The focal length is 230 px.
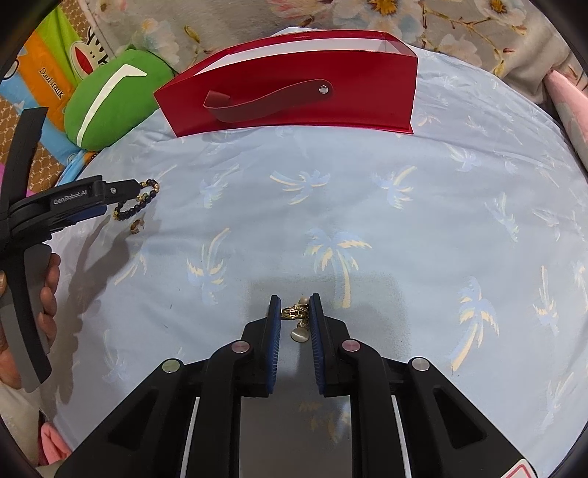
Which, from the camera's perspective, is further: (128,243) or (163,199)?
(163,199)

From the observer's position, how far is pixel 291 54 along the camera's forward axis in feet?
0.53

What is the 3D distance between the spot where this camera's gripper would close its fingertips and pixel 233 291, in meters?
0.04

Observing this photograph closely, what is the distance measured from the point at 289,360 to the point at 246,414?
4.1cm

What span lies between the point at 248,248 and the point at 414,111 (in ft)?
0.90

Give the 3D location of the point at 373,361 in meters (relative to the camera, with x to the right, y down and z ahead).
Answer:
(0.027, 0.040, 0.068)

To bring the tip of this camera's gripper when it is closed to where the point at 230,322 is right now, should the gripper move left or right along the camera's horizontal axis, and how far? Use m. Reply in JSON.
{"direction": "left", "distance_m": 0.040}

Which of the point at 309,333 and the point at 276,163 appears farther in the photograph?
the point at 276,163

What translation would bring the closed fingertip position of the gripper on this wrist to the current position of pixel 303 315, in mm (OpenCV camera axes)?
(3, 1, -7)

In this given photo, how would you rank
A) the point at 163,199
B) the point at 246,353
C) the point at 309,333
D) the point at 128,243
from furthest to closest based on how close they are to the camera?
the point at 163,199 > the point at 128,243 > the point at 309,333 > the point at 246,353

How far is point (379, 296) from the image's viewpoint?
0.403ft

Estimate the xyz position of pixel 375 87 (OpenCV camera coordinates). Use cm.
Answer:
(8.0, -15.9, 17.6)

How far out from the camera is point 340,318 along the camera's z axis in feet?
0.39

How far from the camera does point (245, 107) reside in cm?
19.3

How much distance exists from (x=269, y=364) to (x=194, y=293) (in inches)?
3.61

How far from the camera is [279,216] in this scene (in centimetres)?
16.7

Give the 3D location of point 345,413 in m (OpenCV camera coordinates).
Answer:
(0.025, 0.084, 0.091)

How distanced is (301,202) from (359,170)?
59 mm

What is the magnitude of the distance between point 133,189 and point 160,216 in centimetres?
4.1

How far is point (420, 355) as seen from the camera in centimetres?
9.9

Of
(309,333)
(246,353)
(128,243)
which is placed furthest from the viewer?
(128,243)

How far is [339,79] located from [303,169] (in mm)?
105

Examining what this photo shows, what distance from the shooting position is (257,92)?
20.6cm

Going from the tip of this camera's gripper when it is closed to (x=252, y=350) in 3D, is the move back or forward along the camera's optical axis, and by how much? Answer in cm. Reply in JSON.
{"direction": "back", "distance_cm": 5.2}

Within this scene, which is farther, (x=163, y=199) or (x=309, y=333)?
(x=163, y=199)

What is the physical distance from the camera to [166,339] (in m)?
0.13

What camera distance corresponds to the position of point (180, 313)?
0.449 feet
